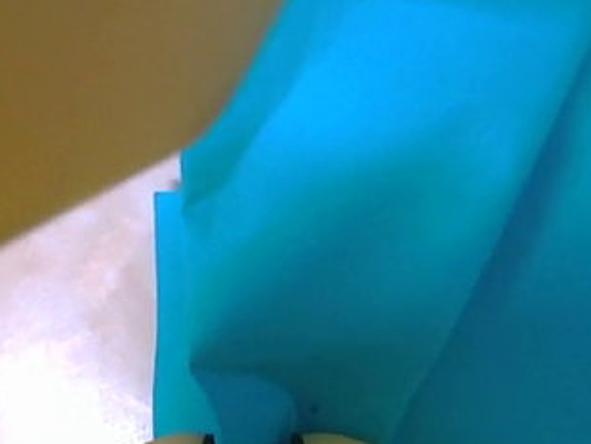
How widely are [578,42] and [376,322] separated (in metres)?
0.040

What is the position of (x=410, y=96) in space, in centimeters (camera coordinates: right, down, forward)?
(1.4, -1.5, 9.0)

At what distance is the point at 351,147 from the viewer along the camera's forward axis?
0.092 m

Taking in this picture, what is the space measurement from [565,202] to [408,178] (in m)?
0.018

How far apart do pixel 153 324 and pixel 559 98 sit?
0.194ft

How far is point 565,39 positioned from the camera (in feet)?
0.282

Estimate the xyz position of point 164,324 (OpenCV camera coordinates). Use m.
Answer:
(-0.018, 0.014, 0.102)

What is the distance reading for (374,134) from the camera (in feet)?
0.299

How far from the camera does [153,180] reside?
10.2 centimetres

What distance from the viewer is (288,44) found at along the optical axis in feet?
0.309

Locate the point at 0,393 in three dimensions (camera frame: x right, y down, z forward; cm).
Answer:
(-4.4, 2.5, 10.9)

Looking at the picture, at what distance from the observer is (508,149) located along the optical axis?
0.286ft

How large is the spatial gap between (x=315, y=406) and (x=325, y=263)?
1.8 centimetres

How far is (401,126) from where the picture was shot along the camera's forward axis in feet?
0.297

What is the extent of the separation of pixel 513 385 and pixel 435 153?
0.092 feet

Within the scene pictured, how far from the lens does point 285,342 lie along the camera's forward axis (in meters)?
0.095

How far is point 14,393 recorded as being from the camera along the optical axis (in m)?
0.109
